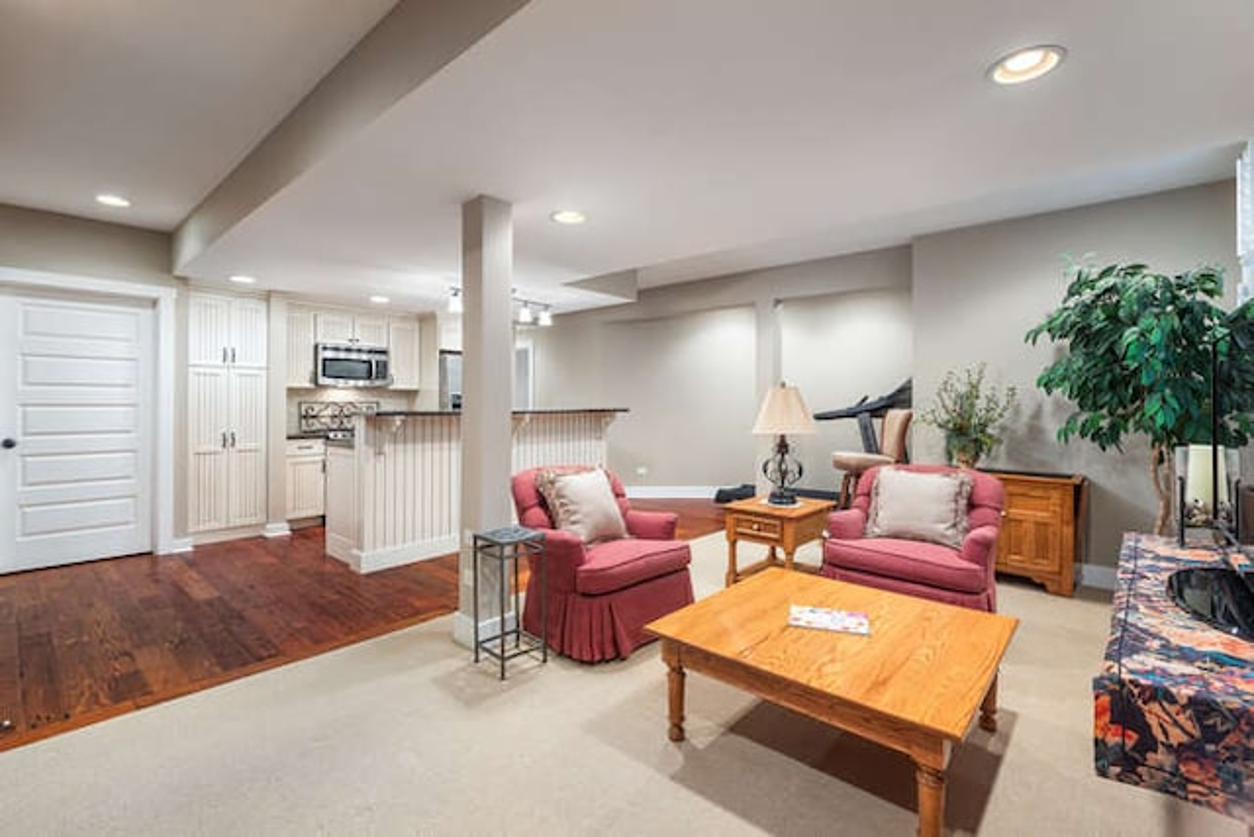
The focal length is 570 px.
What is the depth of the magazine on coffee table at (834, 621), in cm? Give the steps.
Edges: (788, 614), (869, 625)
Real span ≈ 30.7 cm
Span in pixels = √((869 - 788)² + (625 - 614)²) = 82 px
Distance = focal length · real span / span in pixels = 570 · 30.7 / 82 = 213.4 cm
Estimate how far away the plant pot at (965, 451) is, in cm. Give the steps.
Edges: (945, 451), (981, 451)
Real span ≈ 25.5 cm
Span in pixels = 981 - 945 = 36 px
Distance = focal length · real span / span in pixels = 570 · 25.5 / 36 = 403.8 cm
